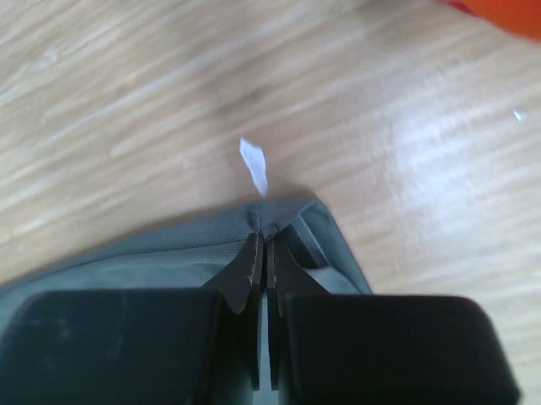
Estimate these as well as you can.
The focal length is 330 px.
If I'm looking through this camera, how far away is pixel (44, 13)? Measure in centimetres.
Roughly 14.8 centimetres.
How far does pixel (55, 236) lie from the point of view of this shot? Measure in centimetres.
Roughly 19.1 centimetres.
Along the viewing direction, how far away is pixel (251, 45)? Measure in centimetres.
Roughly 14.3 centimetres.
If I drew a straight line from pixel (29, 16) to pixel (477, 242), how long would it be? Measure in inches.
Roughly 9.3 inches.
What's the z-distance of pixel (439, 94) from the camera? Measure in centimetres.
Roughly 14.1 centimetres.
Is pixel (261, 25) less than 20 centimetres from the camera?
Yes.
